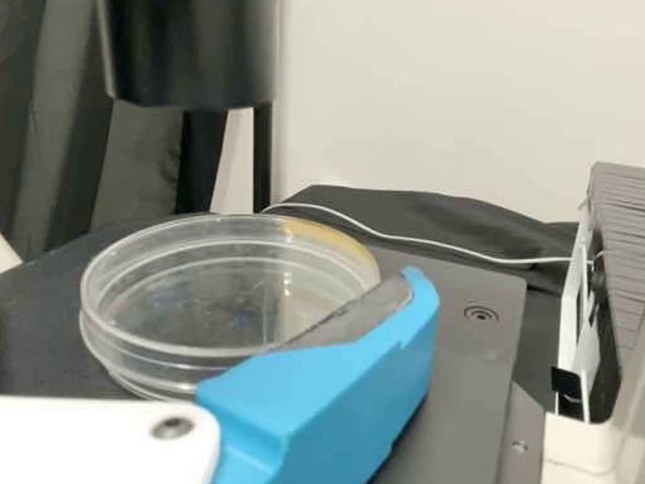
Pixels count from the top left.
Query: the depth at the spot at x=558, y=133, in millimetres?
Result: The z-distance from the camera to the spot at x=558, y=133 is 700 mm.
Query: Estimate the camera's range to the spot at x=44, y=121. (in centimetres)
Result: From the viewpoint of this photo, the spot at x=44, y=121 is 77.8 cm away.
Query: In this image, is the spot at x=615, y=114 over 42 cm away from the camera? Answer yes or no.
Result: yes
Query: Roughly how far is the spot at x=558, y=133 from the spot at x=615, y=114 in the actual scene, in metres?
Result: distance from the spot at x=558, y=133 to the spot at x=615, y=114 is roughly 0.067 m
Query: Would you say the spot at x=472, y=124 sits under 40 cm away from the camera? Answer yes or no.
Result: no
